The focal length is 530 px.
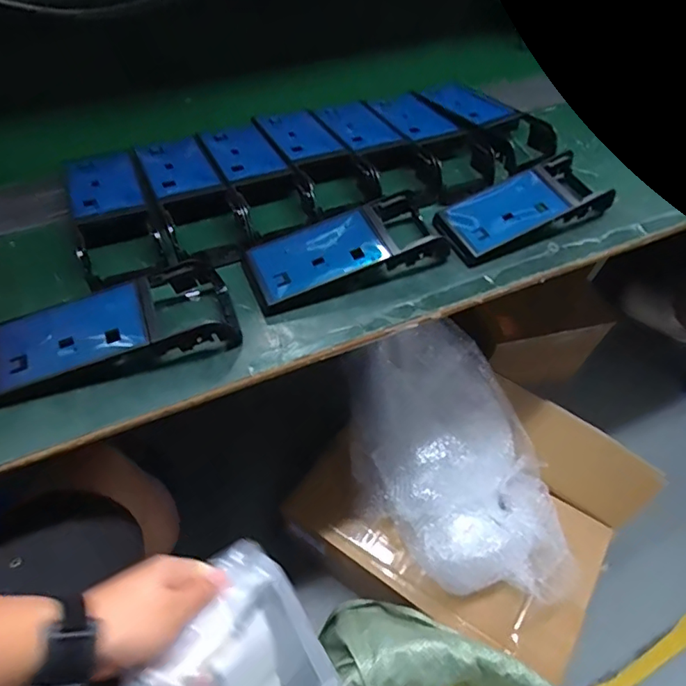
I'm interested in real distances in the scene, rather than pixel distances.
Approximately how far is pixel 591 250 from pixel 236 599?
539mm

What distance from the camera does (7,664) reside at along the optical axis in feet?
1.09

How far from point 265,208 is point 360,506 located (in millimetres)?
530

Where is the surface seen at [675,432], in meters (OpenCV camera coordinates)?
(0.776, 0.209, 1.236)

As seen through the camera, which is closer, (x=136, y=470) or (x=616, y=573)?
(x=136, y=470)

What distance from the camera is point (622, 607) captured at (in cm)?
110.1

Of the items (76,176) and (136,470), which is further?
(136,470)

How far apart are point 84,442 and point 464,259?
0.43 meters

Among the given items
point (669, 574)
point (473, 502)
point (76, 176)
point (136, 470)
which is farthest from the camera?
point (669, 574)

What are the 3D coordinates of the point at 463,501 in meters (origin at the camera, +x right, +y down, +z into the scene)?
(0.192, 0.253, 0.841)

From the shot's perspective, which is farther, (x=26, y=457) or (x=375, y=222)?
(x=375, y=222)

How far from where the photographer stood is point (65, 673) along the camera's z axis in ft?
1.15

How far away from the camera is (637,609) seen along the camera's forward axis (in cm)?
109.2

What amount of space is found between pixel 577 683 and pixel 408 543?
19.19 inches

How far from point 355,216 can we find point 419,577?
62.9 cm

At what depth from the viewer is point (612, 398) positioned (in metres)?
1.69

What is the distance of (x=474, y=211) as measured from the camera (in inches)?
24.23

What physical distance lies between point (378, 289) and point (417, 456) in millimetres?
341

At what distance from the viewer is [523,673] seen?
60.6cm

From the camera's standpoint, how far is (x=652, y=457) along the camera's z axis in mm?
1234

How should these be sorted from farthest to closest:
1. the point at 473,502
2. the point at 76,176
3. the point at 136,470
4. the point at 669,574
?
1. the point at 669,574
2. the point at 473,502
3. the point at 136,470
4. the point at 76,176

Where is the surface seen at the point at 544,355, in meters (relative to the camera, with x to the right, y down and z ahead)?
(0.464, 0.030, 1.218)

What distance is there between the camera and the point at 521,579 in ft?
2.73
